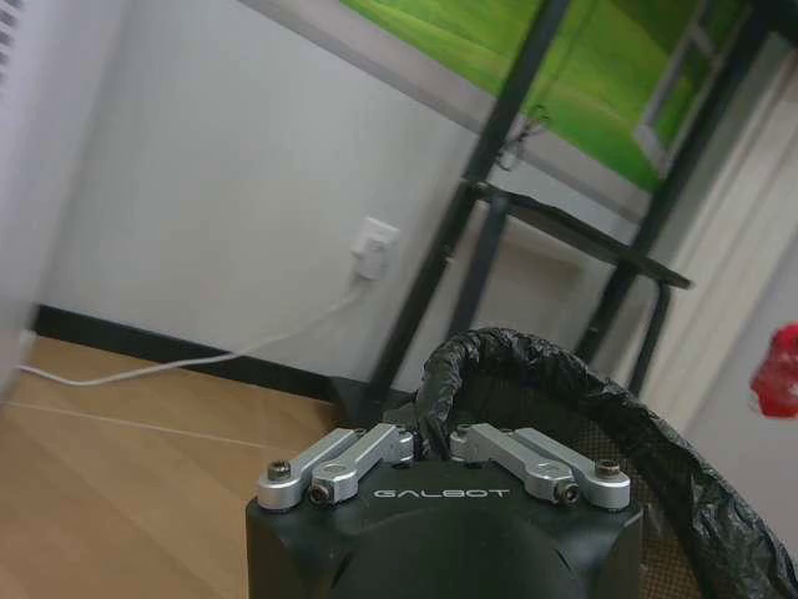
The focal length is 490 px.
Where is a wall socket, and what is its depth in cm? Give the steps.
Pixel: (375, 240)
Edge pixels: (362, 276), (382, 222)
Size in pixels = √((382 − 362)² + (276 − 222)²) = 58 px
Physical size ≈ 12.3 cm
Depth = focal length × physical size / size in pixels = 490 × 12.3 / 58 = 103.9 cm
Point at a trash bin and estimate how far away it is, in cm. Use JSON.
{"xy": [586, 418], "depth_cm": 27.9}
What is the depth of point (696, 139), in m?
1.139
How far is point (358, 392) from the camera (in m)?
1.052
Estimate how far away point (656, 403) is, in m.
1.341
